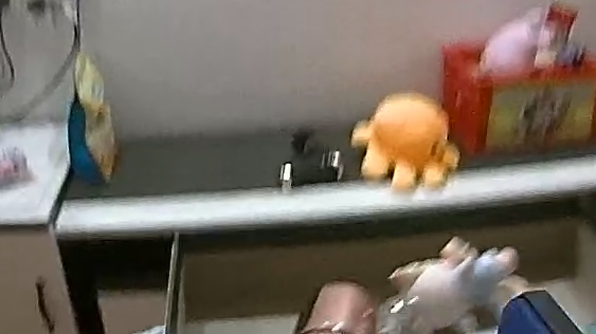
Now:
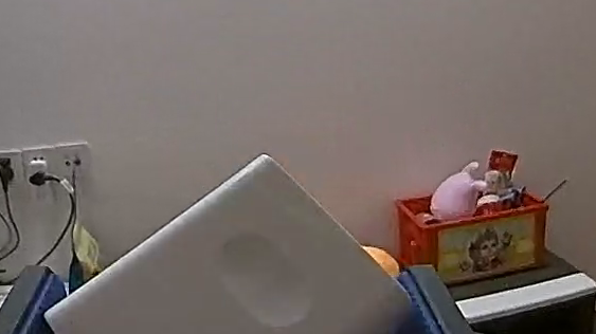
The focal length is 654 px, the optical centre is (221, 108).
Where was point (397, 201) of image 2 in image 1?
[443, 47]
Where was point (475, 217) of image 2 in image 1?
[532, 78]
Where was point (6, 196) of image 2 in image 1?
[0, 25]
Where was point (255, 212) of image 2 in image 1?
moved
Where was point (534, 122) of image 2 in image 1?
out of view
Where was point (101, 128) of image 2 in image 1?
out of view
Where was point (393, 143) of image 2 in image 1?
out of view
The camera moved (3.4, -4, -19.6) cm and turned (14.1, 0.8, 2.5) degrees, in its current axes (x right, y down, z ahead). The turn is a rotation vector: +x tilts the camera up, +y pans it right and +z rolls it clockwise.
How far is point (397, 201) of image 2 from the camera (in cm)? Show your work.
In image 1: (443, 47)
Lens distortion: too large to triangulate
Depth by eye ≈ 156.4 cm
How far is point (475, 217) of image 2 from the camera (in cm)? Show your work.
In image 1: (532, 78)
Lens distortion: too large to triangulate
Depth by eye ≈ 137.9 cm
